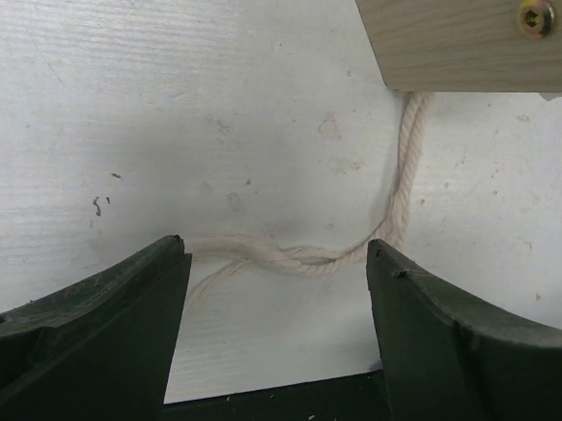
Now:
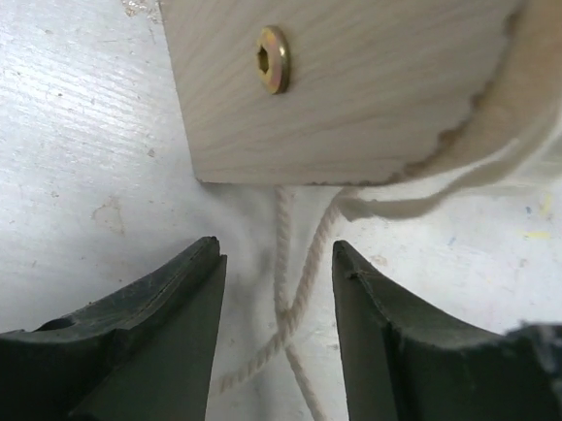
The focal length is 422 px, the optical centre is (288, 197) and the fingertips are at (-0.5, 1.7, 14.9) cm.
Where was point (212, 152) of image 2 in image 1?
[421, 70]
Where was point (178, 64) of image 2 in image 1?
[368, 1]
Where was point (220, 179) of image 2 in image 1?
[429, 89]
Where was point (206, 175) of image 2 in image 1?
[407, 86]
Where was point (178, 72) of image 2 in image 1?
[367, 7]
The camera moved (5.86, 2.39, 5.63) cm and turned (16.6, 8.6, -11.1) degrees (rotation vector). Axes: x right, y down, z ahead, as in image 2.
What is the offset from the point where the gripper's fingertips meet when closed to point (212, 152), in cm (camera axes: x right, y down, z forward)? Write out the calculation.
In image 1: (421, 70)
Lens distortion: small
Without the rotation = (421, 70) rotated by (-16.6, -8.6, 11.1) degrees = (359, 217)
Disparity in x = 359 - 212 = 147 px
Pixels from centre = 359 - 288 = 71 px
Depth = (focal length · move right - pixels from centre · move ahead) / disparity = (422 · 5.86 - 71 · 5.63) / 147 = (2472.92 - 399.73) / 147 = 2073.19 / 147 = 14.1 cm
Right of the camera = (x - centre x) · depth / focal length = (212 - 288) · 14.1 / 422 = -2.5 cm
Down from the camera = (y - centre y) · depth / focal length = (152 - 197) · 14.1 / 422 = -1.5 cm
From the fingertips = (right, down, depth) - fingertips = (-2.5, -1.5, 14.1) - (-0.5, 1.7, 14.9) = (-2.0, -3.2, -0.8) cm
Would the fingertips close on that exact spot? no
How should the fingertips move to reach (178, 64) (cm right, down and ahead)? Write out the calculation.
In image 1: (368, 1)
Lens distortion: small
Without the rotation = (368, 1) rotated by (-16.6, -8.6, 11.1) degrees = (321, 148)
Disparity in x = 321 - 178 = 143 px
Pixels from centre = 321 - 288 = 33 px
Depth = (focal length · move right - pixels from centre · move ahead) / disparity = (422 · 5.86 - 33 · 5.63) / 143 = (2472.92 - 185.79) / 143 = 2287.13 / 143 = 16.0 cm
Right of the camera = (x - centre x) · depth / focal length = (178 - 288) · 16.0 / 422 = -4.2 cm
Down from the camera = (y - centre y) · depth / focal length = (64 - 197) · 16.0 / 422 = -5.0 cm
From the fingertips = (right, down, depth) - fingertips = (-4.2, -5.0, 16.0) - (-0.5, 1.7, 14.9) = (-3.7, -6.7, 1.1) cm
Would the fingertips close on that exact spot? no
